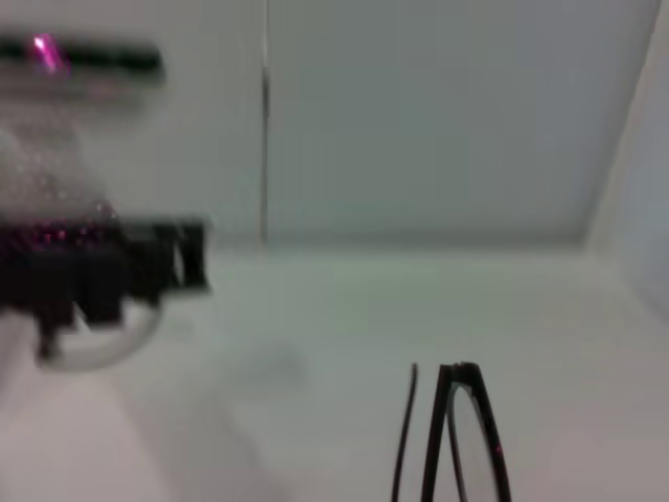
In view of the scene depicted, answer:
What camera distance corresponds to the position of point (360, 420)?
20.36 inches

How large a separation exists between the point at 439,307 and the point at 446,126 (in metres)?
0.20

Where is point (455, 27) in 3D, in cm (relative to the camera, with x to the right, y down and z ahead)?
(11.5, -22.8, 64.7)

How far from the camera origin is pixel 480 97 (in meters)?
0.69

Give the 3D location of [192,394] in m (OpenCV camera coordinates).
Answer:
(-0.123, 0.118, 0.527)

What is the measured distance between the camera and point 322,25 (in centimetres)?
63.2

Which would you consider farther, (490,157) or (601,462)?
(490,157)

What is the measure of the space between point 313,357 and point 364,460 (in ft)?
0.41

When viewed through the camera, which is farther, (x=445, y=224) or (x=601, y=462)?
(x=445, y=224)

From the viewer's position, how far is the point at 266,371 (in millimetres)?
559

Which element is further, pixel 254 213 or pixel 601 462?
pixel 254 213

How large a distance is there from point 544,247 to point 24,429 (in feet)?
2.00

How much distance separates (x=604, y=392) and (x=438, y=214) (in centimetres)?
27.8

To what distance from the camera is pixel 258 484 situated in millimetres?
452

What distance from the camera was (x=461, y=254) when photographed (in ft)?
2.54

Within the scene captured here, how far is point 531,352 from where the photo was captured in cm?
61.1

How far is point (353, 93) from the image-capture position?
0.67 meters

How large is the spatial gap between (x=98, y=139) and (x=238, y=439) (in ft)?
1.16

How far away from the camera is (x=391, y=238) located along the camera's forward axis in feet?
2.51

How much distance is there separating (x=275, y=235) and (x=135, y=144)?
182 mm

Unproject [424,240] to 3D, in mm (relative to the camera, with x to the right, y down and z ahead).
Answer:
(102, -15, 770)
